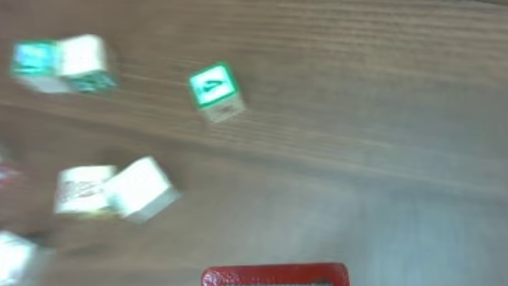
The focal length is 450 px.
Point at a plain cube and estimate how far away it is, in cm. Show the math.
Pixel: (218, 98)
Opposite edges: (205, 68), (227, 117)
Span in pixels = sqrt((227 - 205)**2 + (117 - 68)**2) = 54 px
Real span ~ 3.9 cm
Distance from the camera = focal length * real span / span in pixels = 450 * 3.9 / 54 = 32.5 cm
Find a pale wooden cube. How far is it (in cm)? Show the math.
Pixel: (141, 193)
Opposite edges: (116, 208), (164, 174)
Span in pixels = sqrt((164 - 116)**2 + (208 - 174)**2) = 59 px
Real span ~ 4.1 cm
Distance from the camera = focal length * real span / span in pixels = 450 * 4.1 / 59 = 31.3 cm
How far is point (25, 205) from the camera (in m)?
0.344
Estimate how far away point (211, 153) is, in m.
0.340
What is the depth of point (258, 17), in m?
0.369
